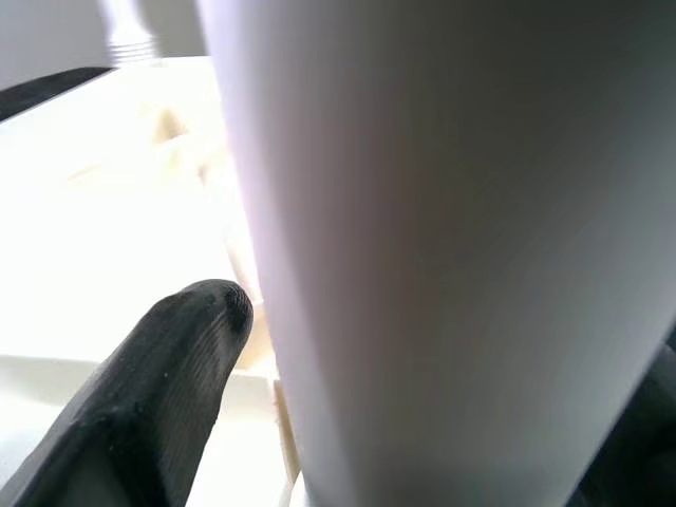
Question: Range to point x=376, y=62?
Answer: 43 mm

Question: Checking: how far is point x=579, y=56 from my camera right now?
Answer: 39 mm

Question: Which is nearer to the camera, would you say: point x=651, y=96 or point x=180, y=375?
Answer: Point x=651, y=96

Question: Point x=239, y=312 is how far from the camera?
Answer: 89 mm

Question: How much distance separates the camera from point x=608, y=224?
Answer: 47 mm

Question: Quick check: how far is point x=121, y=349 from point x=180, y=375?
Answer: 10 mm

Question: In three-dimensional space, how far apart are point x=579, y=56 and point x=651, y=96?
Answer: 8 mm

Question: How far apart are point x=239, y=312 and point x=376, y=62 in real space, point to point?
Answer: 61 mm

